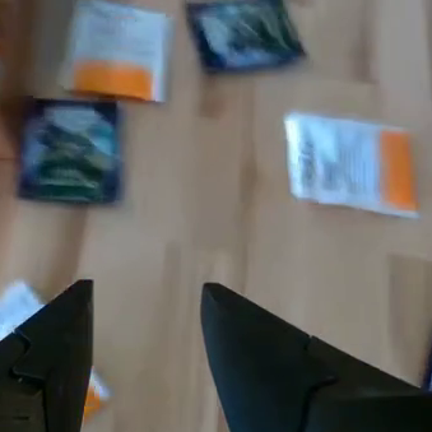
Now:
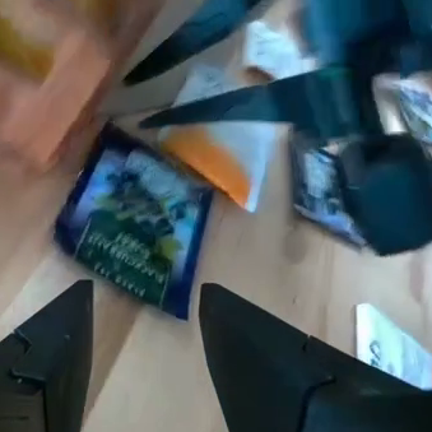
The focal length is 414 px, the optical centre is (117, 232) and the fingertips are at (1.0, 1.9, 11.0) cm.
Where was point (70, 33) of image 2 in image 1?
out of view
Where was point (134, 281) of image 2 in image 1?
[77, 194]
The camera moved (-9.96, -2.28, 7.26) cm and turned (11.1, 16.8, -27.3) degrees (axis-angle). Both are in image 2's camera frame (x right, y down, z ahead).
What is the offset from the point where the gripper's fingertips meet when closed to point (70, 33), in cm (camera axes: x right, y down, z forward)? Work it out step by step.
Same point in image 1: out of view, so can't triangulate
Estimated depth ≈ 13.2 cm
Right of the camera = (x - centre x) × depth / focal length = (70 - 117) × 13.2 / 414 = -1.5 cm
Down from the camera = (y - centre y) × depth / focal length = (33 - 232) × 13.2 / 414 = -6.3 cm
Offset = (right, down, depth) - fingertips = (-1.5, -6.3, 13.2) - (1.0, 1.9, 11.0) = (-2.5, -8.2, 2.2) cm
Between the fingers? no
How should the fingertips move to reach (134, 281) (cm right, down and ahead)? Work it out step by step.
Same point in image 1: (77, 194)
Lens distortion: small
Without the rotation = (77, 194) rotated by (-11.1, -16.8, 27.3) degrees = (-43, 227)
Shift in x = -43 - 134 = -177 px
Pixels from centre = -43 - 117 = -160 px
Depth = (focal length × move right - pixels from centre × move ahead) / shift = (414 × (-9.96) - (-160) × 7.26) / (-177) = (-4123.44 - (-1161.6)) / (-177) = -2961.84 / (-177) = 16.7 cm
Right of the camera = (x - centre x) × depth / focal length = (134 - 117) × 16.7 / 414 = 0.7 cm
Down from the camera = (y - centre y) × depth / focal length = (281 - 232) × 16.7 / 414 = 2.0 cm
Offset = (right, down, depth) - fingertips = (0.7, 2.0, 16.7) - (1.0, 1.9, 11.0) = (-0.3, 0.1, 5.7) cm
Between the fingers? no
